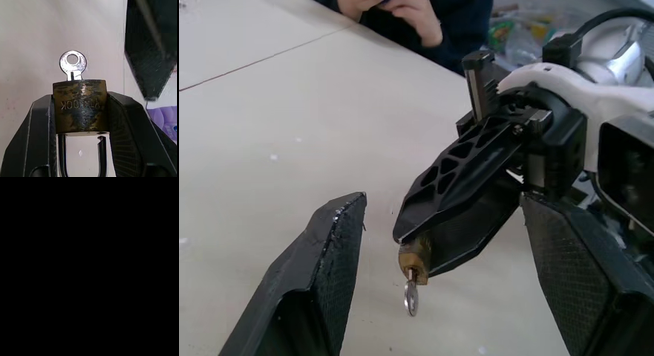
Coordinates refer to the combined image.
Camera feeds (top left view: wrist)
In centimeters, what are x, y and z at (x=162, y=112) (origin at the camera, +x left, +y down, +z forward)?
(-11.0, 3.7, 35.8)

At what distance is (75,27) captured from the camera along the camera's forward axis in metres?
0.247

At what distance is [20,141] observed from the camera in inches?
2.53

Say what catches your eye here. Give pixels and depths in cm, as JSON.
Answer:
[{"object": "brass padlock", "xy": [80, 108], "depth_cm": 9.1}]

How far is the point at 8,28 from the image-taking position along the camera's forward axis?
163mm

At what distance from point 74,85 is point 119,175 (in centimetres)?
3.9

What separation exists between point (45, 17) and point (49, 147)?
0.166m

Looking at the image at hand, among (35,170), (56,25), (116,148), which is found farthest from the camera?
(56,25)

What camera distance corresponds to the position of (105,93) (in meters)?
0.097

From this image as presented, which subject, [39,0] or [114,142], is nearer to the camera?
[114,142]

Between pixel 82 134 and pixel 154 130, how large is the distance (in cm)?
3.7

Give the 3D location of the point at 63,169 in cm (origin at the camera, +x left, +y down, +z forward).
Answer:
(1.1, 3.5, 9.5)

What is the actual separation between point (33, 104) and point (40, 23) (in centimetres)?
13.1

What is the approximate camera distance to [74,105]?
91 mm

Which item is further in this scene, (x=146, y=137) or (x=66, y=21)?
(x=66, y=21)

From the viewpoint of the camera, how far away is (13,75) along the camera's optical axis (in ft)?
0.520

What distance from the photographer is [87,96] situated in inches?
3.65

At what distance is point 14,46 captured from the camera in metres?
0.165
